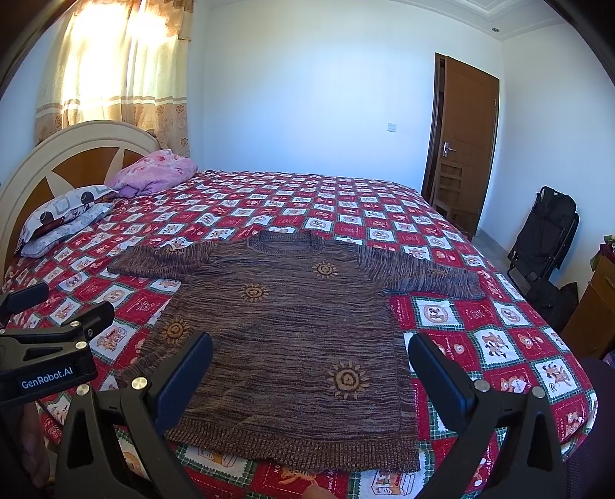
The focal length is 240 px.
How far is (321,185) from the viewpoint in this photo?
1.227 metres

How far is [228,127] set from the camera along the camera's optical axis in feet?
7.048

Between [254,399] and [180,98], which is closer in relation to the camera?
[254,399]

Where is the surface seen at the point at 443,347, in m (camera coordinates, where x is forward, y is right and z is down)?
(0.315, 0.213, 0.132)

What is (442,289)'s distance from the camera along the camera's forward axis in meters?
0.437

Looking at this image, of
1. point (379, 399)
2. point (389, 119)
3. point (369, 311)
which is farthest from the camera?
point (389, 119)

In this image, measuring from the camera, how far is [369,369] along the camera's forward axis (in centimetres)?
29.1

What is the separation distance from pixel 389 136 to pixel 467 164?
2.956 ft

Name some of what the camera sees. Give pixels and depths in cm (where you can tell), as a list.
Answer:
- brown door (465, 142): 182.1 cm
- wooden cabinet (592, 307)
- black bag (546, 238)

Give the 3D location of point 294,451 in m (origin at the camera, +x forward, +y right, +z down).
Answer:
(0.195, -0.016, 0.201)

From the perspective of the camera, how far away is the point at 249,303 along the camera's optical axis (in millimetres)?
389

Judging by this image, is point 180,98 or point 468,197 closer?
point 180,98

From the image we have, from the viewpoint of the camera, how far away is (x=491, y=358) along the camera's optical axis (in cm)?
26.9

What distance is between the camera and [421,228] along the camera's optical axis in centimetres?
74.5

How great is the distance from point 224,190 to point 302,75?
178.4cm

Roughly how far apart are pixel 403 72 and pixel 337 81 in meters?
0.717

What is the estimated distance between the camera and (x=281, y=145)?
222.2 centimetres

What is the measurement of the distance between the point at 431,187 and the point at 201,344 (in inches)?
102.44
